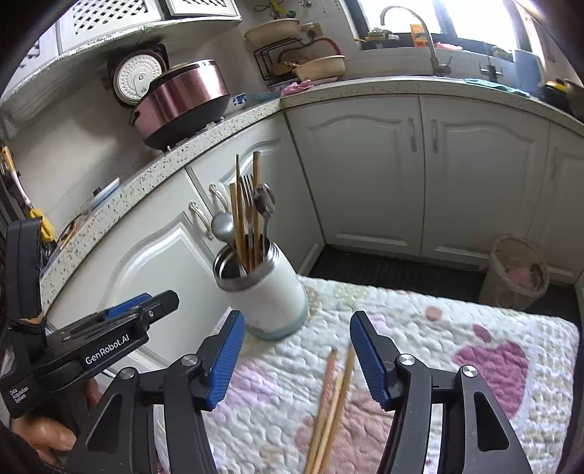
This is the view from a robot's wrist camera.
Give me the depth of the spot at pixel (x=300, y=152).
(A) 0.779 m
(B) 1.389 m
A
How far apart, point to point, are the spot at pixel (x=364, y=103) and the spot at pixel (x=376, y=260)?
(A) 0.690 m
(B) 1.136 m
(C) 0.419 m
A
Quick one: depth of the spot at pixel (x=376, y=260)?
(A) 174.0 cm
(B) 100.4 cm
B
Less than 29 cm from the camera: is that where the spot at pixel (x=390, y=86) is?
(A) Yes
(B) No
B
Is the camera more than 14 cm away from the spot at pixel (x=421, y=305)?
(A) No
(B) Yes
B
